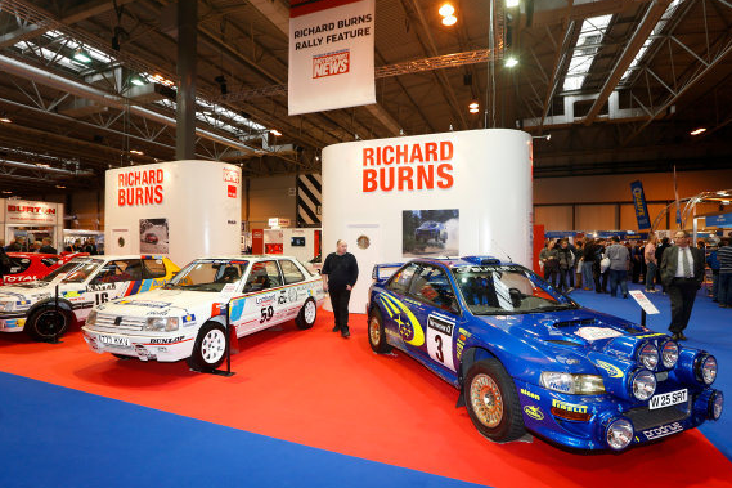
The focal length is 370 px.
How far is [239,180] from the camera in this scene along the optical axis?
1044 centimetres

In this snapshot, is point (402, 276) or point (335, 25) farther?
point (335, 25)

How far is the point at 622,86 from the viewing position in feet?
44.7

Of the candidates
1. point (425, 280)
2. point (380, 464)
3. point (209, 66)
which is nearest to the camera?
point (380, 464)

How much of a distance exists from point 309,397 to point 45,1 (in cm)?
1022

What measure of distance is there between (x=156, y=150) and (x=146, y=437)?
22237 mm

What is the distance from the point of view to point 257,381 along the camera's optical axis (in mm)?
4137

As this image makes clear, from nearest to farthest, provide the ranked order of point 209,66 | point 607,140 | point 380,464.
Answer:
point 380,464 < point 209,66 < point 607,140

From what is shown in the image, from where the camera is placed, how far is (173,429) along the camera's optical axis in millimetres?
3118

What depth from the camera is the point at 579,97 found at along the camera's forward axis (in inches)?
563

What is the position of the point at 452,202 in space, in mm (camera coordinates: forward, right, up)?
(6887, 1615, 771)

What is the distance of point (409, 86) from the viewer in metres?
13.0

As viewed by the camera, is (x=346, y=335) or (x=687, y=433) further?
(x=346, y=335)

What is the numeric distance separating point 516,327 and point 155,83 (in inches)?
465

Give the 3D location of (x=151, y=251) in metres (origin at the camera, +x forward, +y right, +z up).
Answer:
(9.53, -5.46, -0.19)

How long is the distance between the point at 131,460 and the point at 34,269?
8.00 metres

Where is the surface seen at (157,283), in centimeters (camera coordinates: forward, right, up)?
(670, -372, -71)

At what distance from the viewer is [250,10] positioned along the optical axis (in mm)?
8782

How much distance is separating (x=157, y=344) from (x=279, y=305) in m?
1.97

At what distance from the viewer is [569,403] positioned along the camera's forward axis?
2.32 m

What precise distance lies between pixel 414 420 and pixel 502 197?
183 inches

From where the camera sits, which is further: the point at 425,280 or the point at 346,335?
the point at 346,335

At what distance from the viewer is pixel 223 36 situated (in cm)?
943
